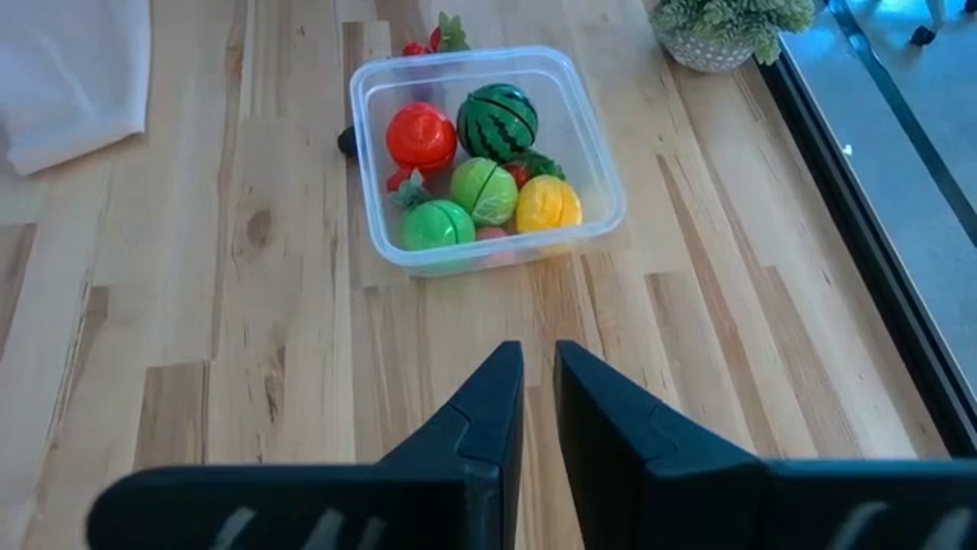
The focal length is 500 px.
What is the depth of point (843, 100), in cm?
199.7
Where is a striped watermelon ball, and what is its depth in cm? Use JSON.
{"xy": [496, 124], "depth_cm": 37.9}
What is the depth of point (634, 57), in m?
0.523
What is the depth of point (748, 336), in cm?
38.9
